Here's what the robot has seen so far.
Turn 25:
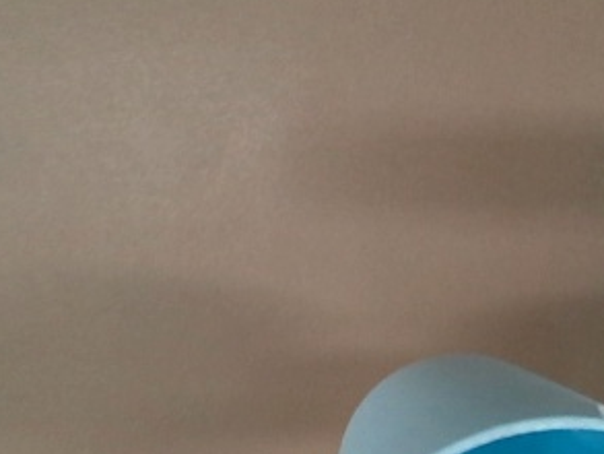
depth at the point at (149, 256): 296 millimeters
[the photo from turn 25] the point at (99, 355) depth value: 301 millimeters
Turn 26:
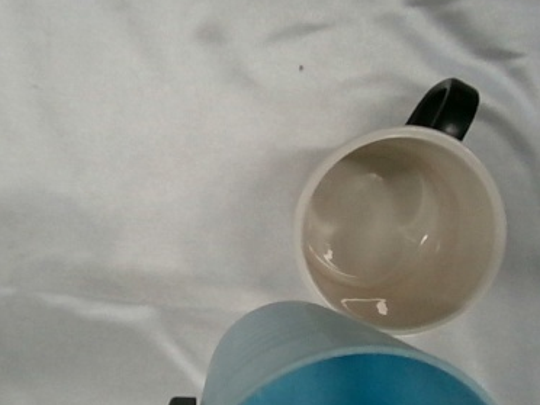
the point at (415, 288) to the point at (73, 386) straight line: 218 millimeters
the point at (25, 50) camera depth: 328 millimeters
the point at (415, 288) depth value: 319 millimeters
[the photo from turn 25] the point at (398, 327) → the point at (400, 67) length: 93 millimeters
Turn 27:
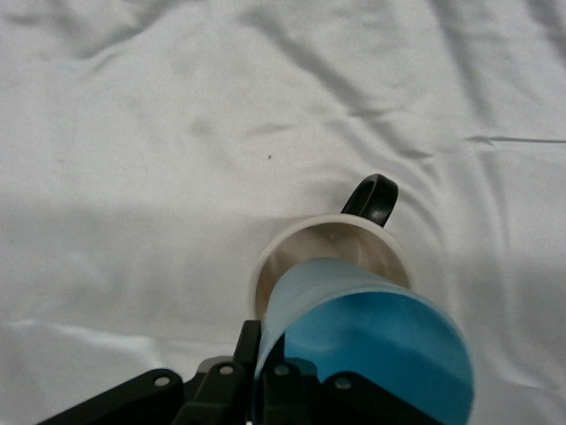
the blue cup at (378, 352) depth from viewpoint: 188 millimeters
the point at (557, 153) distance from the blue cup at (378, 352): 228 millimeters
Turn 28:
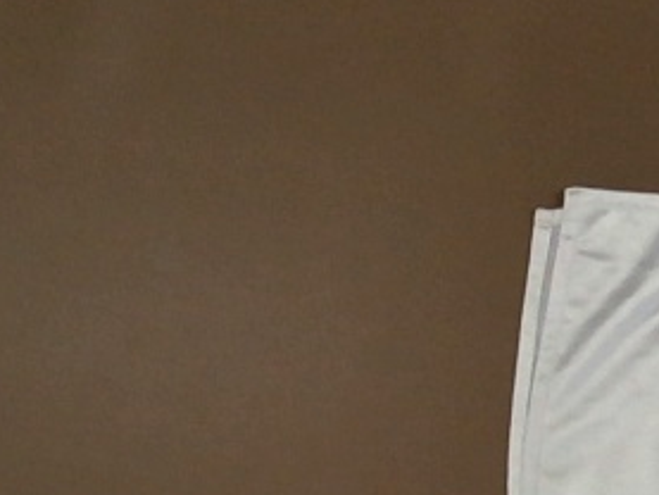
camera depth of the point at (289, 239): 621 millimeters
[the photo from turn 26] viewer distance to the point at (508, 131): 335 millimeters
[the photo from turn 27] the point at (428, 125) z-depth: 282 millimeters
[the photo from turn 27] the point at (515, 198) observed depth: 286 millimeters
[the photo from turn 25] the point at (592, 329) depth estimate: 281 millimeters
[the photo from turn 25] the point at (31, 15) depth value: 292 millimeters
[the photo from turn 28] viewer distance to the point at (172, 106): 651 millimeters
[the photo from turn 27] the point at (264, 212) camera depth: 282 millimeters
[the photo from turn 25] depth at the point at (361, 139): 284 millimeters
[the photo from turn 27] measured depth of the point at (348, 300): 206 millimeters
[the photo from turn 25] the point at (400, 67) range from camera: 280 millimeters
